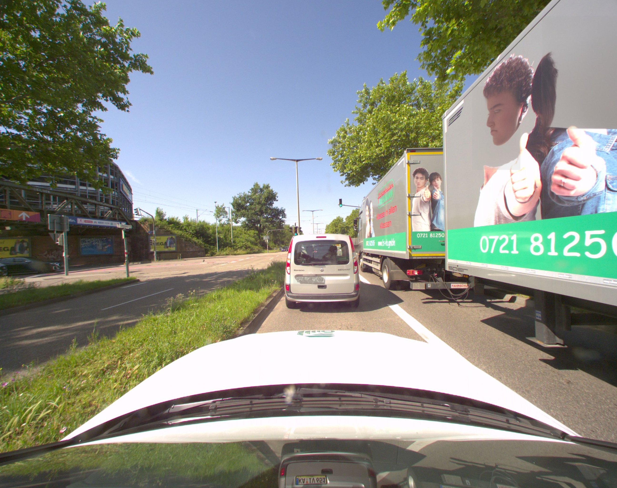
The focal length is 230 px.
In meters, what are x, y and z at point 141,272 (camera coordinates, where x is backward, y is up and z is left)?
(-19.39, -2.47, 14.35)

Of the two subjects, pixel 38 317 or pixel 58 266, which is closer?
pixel 38 317

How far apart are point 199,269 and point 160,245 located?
24.5 m

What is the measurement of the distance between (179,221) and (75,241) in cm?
1519

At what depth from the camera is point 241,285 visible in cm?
700

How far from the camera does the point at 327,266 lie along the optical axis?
16.6ft

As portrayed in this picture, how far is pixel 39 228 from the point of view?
28721 mm

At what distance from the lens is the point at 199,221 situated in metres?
54.4

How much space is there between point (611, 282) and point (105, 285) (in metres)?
15.0

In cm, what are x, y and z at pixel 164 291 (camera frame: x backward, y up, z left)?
(-896, -188, 576)

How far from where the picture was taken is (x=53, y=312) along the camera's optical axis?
6.65 m

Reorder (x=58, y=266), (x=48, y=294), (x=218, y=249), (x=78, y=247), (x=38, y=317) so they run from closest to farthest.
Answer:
(x=38, y=317), (x=48, y=294), (x=58, y=266), (x=78, y=247), (x=218, y=249)

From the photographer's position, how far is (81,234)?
113ft

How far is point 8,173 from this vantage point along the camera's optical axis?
1032 cm

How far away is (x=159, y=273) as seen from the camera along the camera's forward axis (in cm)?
1739

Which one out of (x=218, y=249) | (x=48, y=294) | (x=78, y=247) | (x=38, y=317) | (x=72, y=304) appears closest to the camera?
(x=38, y=317)

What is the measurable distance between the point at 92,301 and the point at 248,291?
6381mm

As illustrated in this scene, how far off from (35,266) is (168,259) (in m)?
17.7

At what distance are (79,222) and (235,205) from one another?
41.7 m

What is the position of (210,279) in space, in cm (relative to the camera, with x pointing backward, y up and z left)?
(-1175, -186, 521)

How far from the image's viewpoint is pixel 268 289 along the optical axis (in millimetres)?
6227

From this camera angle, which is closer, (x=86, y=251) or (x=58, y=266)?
(x=58, y=266)

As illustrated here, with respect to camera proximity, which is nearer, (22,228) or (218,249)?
(22,228)
